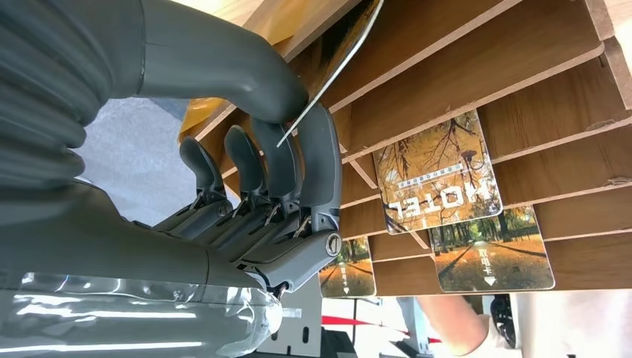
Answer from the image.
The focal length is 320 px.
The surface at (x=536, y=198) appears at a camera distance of 13 centimeters.
